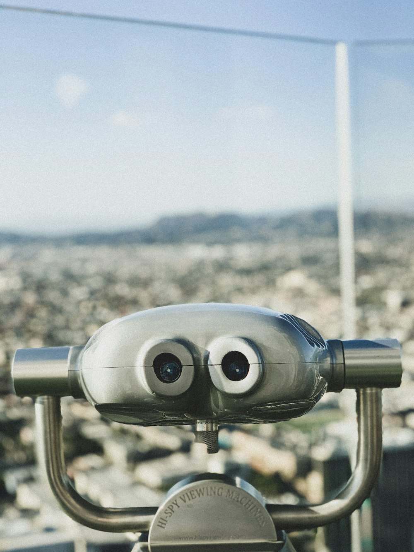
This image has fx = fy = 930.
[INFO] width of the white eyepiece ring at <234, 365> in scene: 5.5 centimeters
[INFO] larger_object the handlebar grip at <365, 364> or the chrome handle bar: the chrome handle bar
